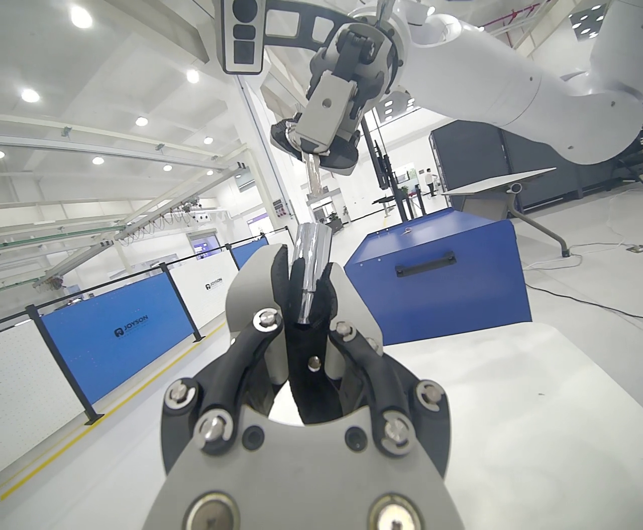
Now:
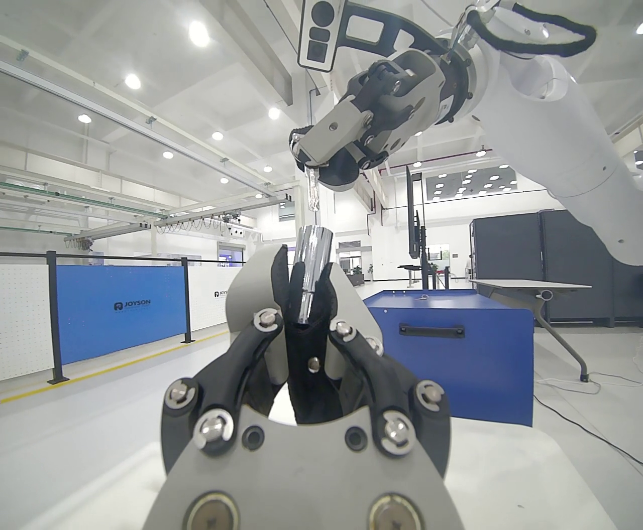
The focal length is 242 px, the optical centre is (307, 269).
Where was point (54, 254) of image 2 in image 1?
[33, 308]
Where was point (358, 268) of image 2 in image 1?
[334, 214]
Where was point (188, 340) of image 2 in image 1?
[198, 338]
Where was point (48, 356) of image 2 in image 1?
[75, 402]
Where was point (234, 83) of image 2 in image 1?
[138, 56]
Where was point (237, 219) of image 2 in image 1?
[197, 204]
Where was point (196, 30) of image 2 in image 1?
[76, 14]
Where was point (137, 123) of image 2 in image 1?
[53, 140]
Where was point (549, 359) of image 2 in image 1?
[530, 245]
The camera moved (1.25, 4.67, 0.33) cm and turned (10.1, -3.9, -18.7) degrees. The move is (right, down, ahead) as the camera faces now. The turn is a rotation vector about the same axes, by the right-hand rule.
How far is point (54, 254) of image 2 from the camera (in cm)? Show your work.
Same point in image 1: (33, 308)
Lens distortion: too large to triangulate
Depth by eye ~ 223.4 cm
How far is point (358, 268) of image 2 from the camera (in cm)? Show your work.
Same point in image 1: (334, 214)
Lens distortion: small
Corrected for the turn = (334, 214) rotated by (-10.1, 3.9, 18.7) degrees = (359, 270)
Parallax in y = 270 - 268 = 2 px, too small to triangulate
Depth by eye ~ 771.8 cm
